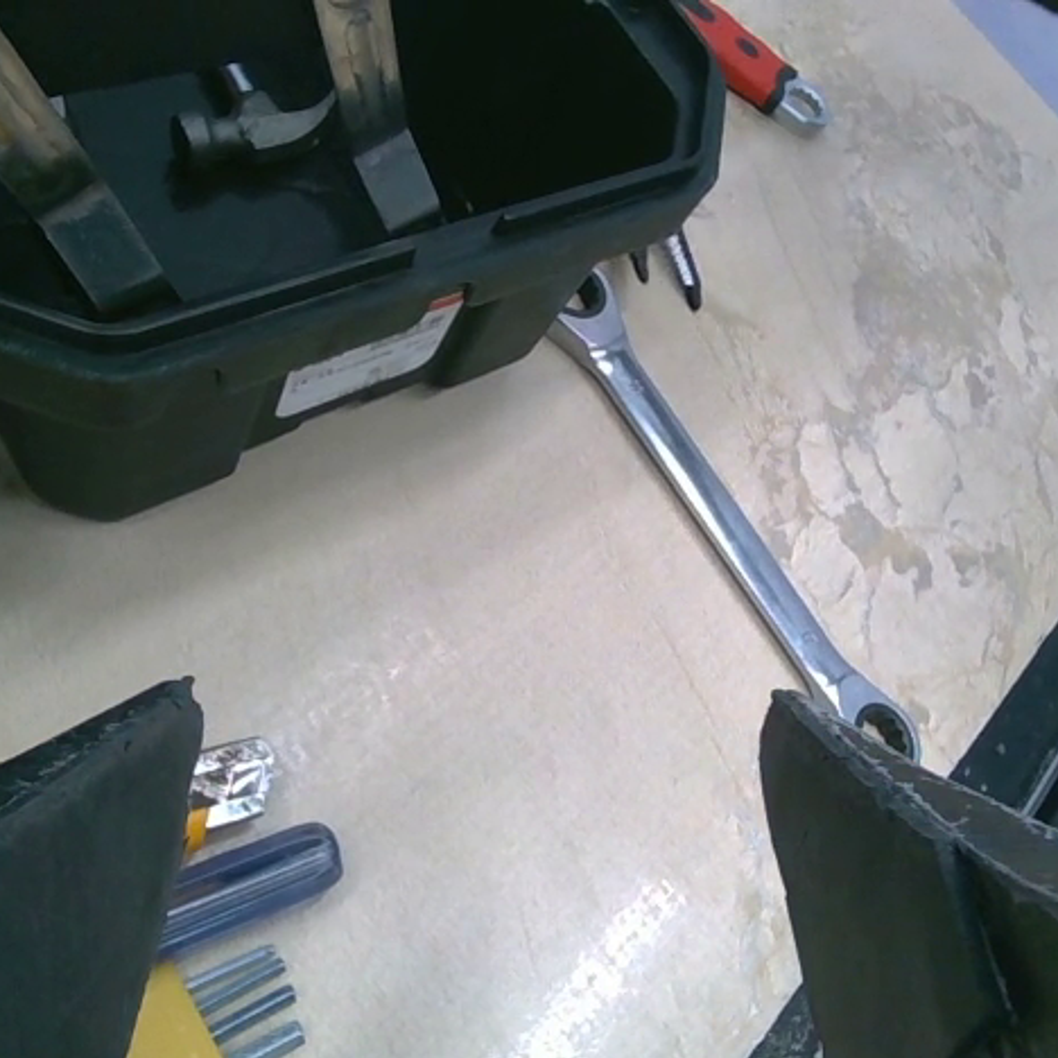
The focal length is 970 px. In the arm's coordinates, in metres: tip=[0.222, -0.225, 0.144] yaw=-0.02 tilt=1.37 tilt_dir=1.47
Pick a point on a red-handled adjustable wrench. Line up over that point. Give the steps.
Red-handled adjustable wrench: at (760, 77)
Going straight down, the gripper lands at: (330, 862)
Offset right in the picture: about 0.170 m
Offset up in the picture: about 0.383 m
Picture right, in the arm's axes = (cos(yaw), sin(yaw)) = (cos(-0.02), sin(-0.02)) = (1.000, -0.020)
Picture up, in the arm's axes = (-sin(yaw), cos(yaw)) = (0.020, 1.000)
Move = offset right * picture right + offset up * picture up = 0.170 * (1.000, -0.020) + 0.383 * (0.020, 1.000) = (0.178, 0.380) m
Goal = tip + move = (0.222, -0.225) + (0.178, 0.380) = (0.400, 0.155) m
Length of the move = sqrt(0.178^2 + 0.380^2) = 0.420 m
Already lined up (within 0.02 m)? 0.420 >= 0.02, so no
